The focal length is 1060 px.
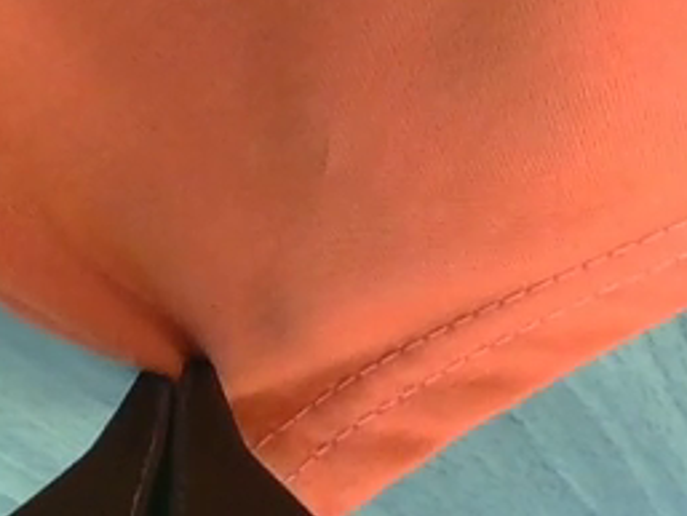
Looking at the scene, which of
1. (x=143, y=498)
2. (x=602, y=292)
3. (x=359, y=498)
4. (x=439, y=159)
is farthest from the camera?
(x=359, y=498)

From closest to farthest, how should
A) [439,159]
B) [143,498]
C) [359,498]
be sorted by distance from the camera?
1. [143,498]
2. [439,159]
3. [359,498]

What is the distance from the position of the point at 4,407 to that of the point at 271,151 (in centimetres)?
5.9

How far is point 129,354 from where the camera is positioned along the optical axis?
14.1cm

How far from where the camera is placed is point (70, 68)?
0.107 meters

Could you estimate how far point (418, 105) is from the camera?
11.9cm

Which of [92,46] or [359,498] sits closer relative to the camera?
[92,46]

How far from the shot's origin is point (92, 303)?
133mm

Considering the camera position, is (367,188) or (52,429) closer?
(367,188)

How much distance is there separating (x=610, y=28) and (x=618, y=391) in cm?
7.5

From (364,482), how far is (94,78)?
8.9cm

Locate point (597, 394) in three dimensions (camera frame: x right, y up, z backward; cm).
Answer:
(4.0, -2.2, -17.3)

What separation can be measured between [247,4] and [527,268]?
59 millimetres

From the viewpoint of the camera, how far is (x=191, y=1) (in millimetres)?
104

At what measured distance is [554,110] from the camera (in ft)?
0.406

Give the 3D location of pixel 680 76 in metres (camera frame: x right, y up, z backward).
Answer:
(0.038, 0.021, -0.125)

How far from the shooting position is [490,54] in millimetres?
116

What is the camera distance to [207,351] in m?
0.143

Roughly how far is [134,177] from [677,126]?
6.5 centimetres

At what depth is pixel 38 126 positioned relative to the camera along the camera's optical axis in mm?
111

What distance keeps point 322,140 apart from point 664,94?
0.040m

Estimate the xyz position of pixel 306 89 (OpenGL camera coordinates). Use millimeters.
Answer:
(-4, 18, -115)
